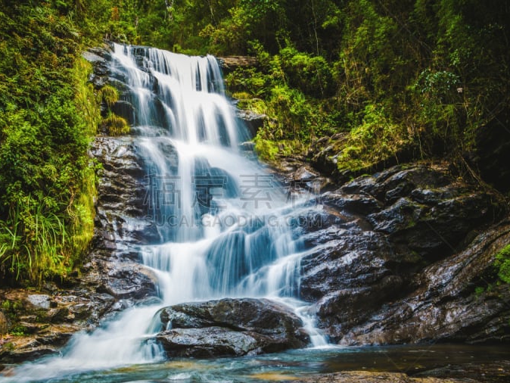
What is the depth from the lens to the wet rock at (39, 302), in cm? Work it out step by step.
Opposite edges: (26, 300), (50, 301)
Actual size across the line of sight: about 37.9 cm
Size in the image = sqrt((50 - 26)^2 + (301 - 300)^2) = 24 px
Focal length: about 320 px
Depth = focal length * actual size / size in the image = 320 * 37.9 / 24 = 505.3 cm
